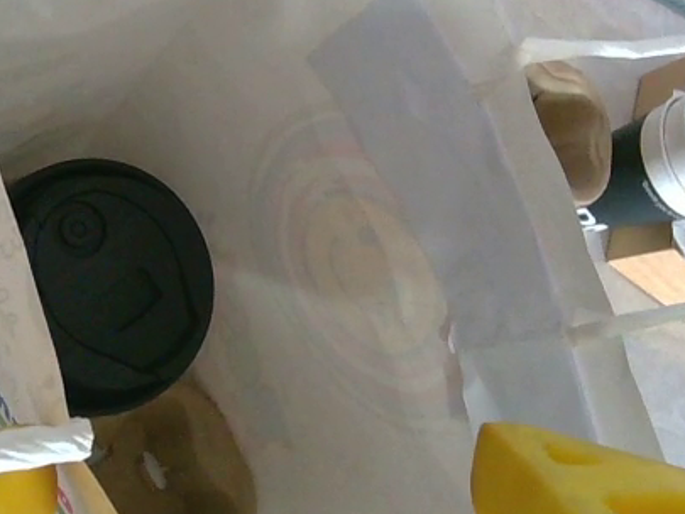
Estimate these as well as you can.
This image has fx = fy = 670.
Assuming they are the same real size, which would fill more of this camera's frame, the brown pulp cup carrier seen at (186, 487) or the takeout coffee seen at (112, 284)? The takeout coffee
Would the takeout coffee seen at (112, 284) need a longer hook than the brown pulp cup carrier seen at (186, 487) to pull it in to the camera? No
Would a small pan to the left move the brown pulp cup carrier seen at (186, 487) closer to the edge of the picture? No
